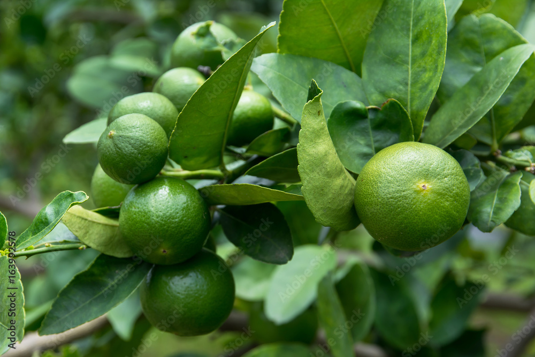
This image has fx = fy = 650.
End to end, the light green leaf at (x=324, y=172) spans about 0.062 m.
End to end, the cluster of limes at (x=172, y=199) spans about 0.145 m.
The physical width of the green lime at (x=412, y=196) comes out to 0.049 m.
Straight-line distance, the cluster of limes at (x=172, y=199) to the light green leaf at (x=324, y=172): 0.075 m.
